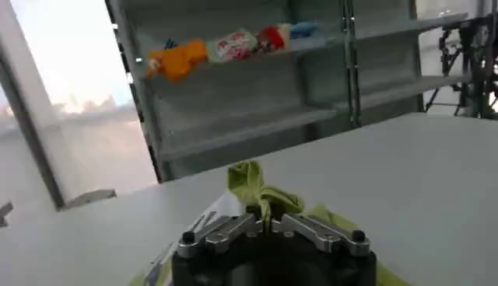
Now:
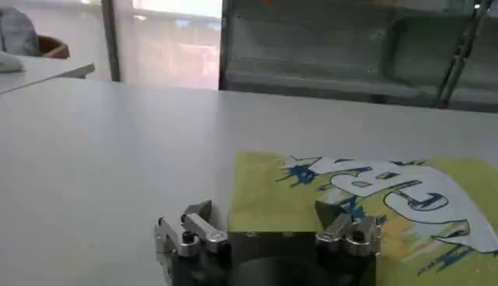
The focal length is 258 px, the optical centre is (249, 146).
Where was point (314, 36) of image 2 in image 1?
[234, 92]
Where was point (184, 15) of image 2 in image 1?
[111, 110]
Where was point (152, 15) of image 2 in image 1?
[79, 118]
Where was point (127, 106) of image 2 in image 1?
[43, 250]
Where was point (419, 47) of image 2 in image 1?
[324, 73]
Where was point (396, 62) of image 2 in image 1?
[311, 90]
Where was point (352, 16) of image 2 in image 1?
[260, 66]
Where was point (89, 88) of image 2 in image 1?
[1, 240]
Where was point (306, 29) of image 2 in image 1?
[224, 88]
